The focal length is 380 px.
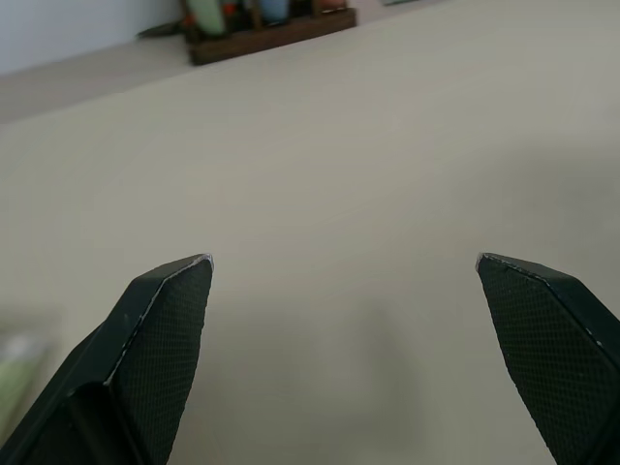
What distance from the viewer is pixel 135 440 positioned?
0.060 metres

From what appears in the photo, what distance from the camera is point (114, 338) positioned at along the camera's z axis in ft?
0.199

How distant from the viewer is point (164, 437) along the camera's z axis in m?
0.068

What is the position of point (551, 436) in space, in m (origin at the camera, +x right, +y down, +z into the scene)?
(0.046, 0.039, 0.072)

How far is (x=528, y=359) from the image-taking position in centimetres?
7.9

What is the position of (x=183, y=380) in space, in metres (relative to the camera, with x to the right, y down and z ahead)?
(-0.026, 0.030, 0.078)

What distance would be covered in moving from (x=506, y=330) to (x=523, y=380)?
0.012 meters

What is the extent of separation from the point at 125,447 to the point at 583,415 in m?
0.075

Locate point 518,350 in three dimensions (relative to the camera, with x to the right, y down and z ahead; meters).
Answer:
(0.046, 0.026, 0.083)

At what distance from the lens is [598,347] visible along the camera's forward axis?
60 mm

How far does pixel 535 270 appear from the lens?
8.1 centimetres

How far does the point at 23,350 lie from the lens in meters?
0.162

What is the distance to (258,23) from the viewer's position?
46.7cm

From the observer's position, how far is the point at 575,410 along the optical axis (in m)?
0.065
